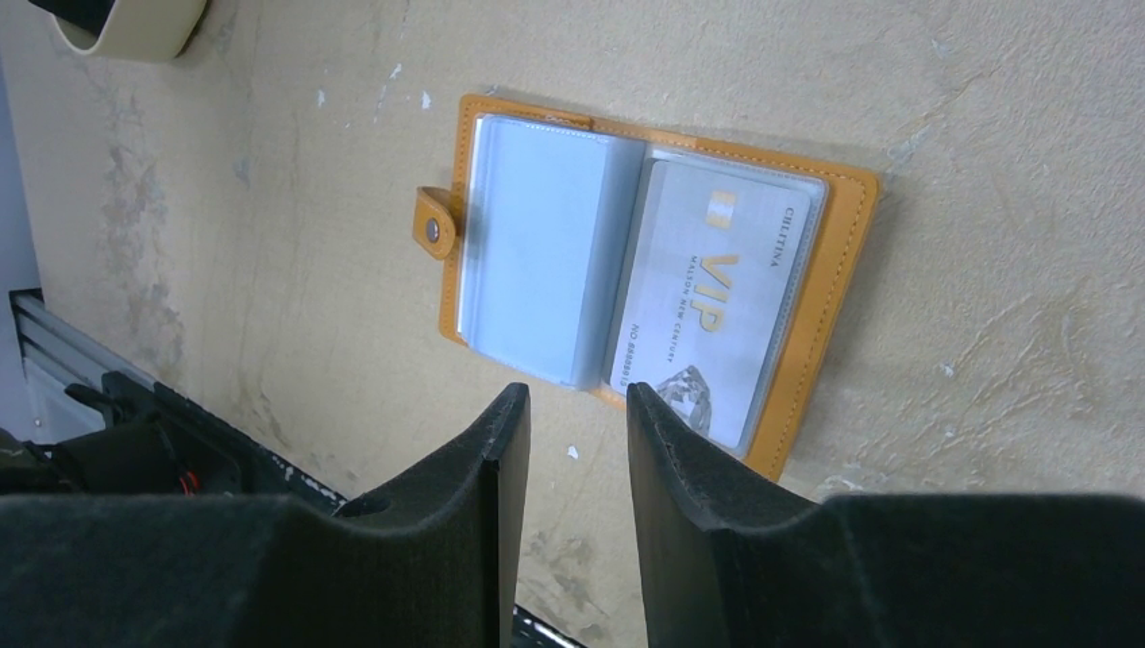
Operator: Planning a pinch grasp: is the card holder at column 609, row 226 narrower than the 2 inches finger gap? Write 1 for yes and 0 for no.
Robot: 0
